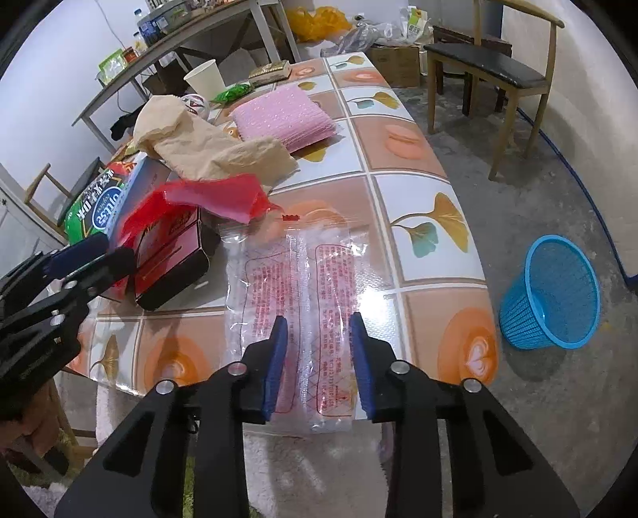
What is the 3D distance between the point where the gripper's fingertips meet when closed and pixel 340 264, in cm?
4.1

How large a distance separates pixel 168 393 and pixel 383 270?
4.81 inches

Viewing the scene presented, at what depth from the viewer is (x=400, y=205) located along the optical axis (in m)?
0.159

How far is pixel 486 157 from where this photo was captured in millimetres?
758

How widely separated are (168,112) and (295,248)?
0.177m

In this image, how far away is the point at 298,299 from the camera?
0.141 meters

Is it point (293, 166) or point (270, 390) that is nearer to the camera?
point (270, 390)

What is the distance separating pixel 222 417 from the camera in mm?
55

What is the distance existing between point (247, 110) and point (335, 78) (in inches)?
7.53

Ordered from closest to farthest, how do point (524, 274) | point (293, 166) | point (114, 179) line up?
point (293, 166)
point (114, 179)
point (524, 274)

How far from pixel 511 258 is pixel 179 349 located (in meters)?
0.807

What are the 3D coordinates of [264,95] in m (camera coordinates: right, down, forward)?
(-0.057, -0.187, 0.223)

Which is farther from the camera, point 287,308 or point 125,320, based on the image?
point 125,320

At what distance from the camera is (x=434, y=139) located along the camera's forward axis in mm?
865

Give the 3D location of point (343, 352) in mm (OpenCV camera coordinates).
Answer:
(14, 46, 120)

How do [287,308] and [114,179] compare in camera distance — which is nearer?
[287,308]

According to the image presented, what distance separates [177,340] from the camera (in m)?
0.149

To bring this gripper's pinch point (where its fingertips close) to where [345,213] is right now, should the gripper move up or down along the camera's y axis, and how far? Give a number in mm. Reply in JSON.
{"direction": "up", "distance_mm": 70}

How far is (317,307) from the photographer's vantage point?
13.6 centimetres

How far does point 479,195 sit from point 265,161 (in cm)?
81.1

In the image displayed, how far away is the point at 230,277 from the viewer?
0.163 metres

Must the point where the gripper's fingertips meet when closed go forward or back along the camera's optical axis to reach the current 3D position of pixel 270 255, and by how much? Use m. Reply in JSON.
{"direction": "forward", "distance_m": 0.033}

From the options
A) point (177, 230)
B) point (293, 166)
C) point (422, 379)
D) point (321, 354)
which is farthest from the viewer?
point (293, 166)

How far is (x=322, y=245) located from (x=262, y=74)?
40.1cm

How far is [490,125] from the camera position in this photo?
84.1 centimetres

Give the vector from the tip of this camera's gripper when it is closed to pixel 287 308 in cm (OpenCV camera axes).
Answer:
(-1.8, -1.0, 1.1)

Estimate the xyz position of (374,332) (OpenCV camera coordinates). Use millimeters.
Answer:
(31, 36, 122)
